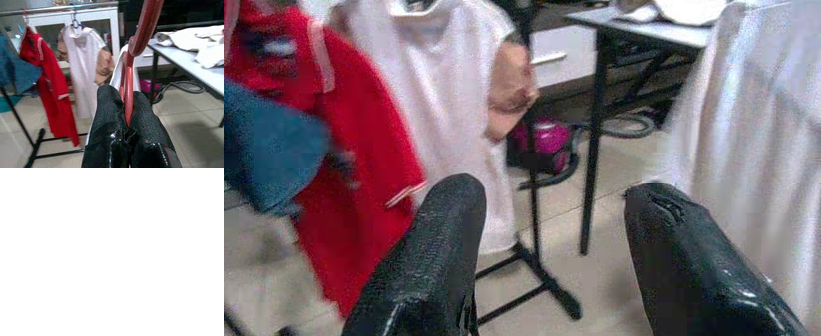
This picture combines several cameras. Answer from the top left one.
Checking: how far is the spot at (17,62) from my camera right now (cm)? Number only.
56.5

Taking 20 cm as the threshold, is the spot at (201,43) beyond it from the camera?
Yes.

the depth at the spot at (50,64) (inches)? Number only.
23.7

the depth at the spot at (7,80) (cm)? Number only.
67.7

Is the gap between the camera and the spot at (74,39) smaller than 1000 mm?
Yes.

